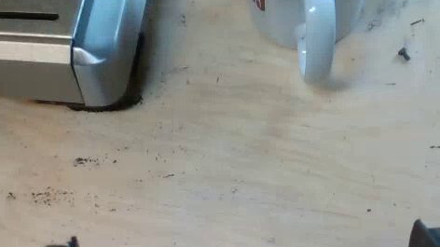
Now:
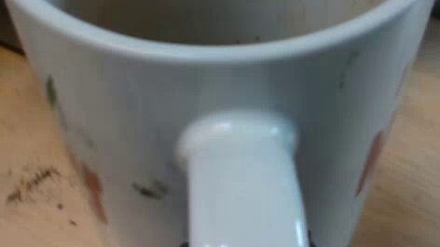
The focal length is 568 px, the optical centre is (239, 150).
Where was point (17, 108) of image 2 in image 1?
out of view
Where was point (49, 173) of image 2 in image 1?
out of view
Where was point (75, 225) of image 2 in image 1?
out of view
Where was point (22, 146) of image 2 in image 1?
out of view
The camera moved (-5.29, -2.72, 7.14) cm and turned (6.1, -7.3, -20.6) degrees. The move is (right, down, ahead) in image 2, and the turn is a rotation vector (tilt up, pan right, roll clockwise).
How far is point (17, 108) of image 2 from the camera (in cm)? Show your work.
Same point in image 1: out of view, so can't triangulate
Estimated depth ≈ 36.7 cm
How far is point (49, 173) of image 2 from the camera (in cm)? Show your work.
Same point in image 1: out of view, so can't triangulate
Estimated depth ≈ 34.1 cm
